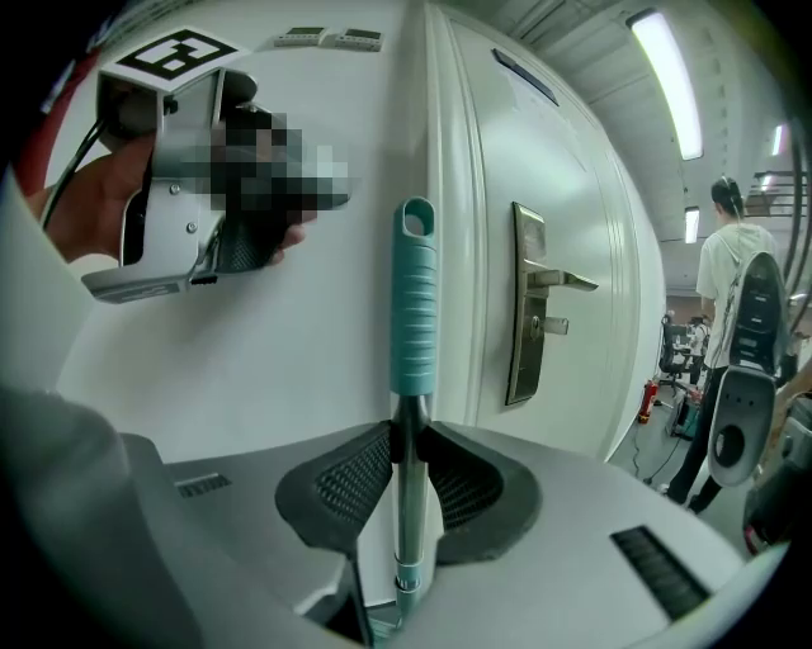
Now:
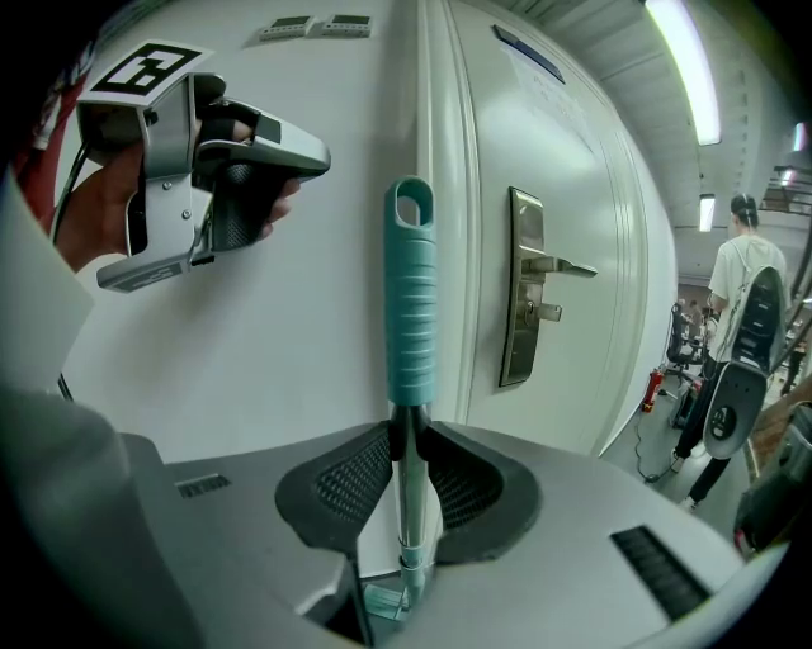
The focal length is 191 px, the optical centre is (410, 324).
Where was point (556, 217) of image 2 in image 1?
[556, 232]
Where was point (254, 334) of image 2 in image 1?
[249, 345]
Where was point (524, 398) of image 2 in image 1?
[531, 414]
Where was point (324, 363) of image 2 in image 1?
[325, 380]
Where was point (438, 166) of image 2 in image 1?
[447, 179]
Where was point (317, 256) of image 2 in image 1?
[322, 265]
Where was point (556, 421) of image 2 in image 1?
[561, 437]
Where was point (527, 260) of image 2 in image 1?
[531, 274]
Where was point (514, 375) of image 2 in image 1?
[521, 392]
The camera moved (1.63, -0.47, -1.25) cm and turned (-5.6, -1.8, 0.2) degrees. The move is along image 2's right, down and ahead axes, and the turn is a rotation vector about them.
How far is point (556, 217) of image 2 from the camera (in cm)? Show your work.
In image 1: (556, 232)
Lens distortion: too large to triangulate
Estimated depth ~ 30.0 cm
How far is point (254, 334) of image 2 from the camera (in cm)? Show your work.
In image 1: (249, 345)
Lens distortion: too large to triangulate
Estimated depth ~ 18.4 cm
